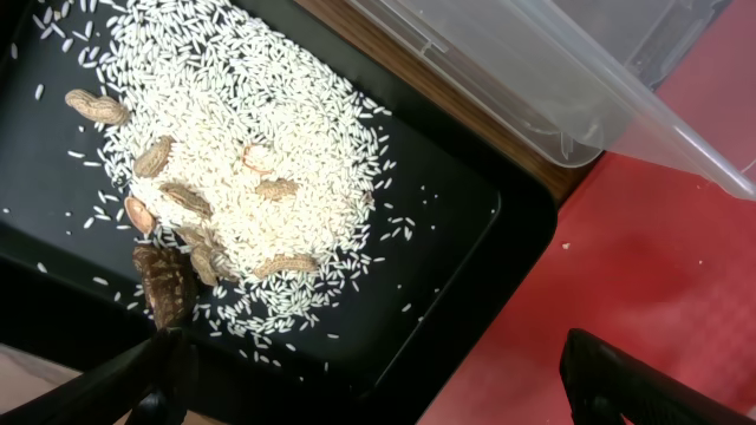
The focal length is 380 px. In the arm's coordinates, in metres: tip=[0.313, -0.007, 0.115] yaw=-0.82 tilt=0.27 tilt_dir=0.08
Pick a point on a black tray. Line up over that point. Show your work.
Black tray: pixel (395, 355)
Spot straight below the gripper: (339, 222)
Offset right in the picture ≈ 0.034 m
Offset up in the picture ≈ -0.091 m
Picture right, in the arm's axes = (cos(yaw), sin(yaw)) = (cos(-0.82), sin(-0.82)) = (0.682, -0.731)
Picture up, in the arm's axes = (-sin(yaw), cos(yaw)) = (0.731, 0.682)
Move = offset right * picture right + offset up * picture up = 0.034 * (0.682, -0.731) + (-0.091) * (0.731, 0.682) = (-0.043, -0.087) m
New position = tip + move = (0.313, -0.007) + (-0.043, -0.087) = (0.270, -0.094) m
Length of the move = sqrt((-0.043)^2 + (-0.087)^2) = 0.097 m
Already lined up (within 0.02 m)? 0.097 >= 0.02, so no
